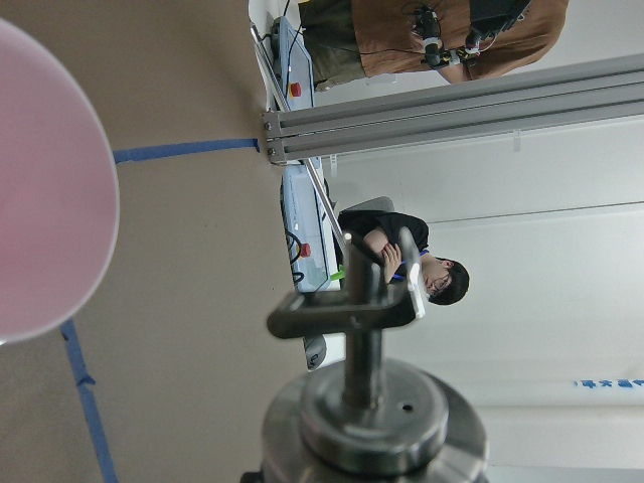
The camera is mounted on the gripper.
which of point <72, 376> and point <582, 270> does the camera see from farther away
point <582, 270>

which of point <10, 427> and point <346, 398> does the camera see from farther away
point <10, 427>

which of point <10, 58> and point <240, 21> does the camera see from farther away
point <240, 21>

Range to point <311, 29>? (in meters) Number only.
1.522

